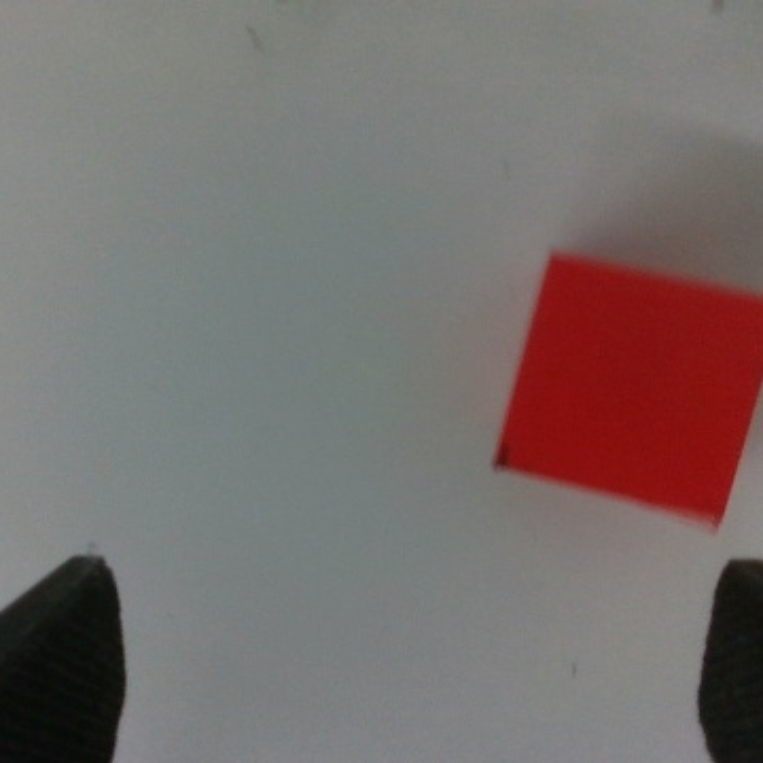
The red cube at [639, 386] is positioned to the gripper's right.
Moving straight along its axis, the tool tip reaches the level of the red cube at [639, 386] after 8.6 centimetres.
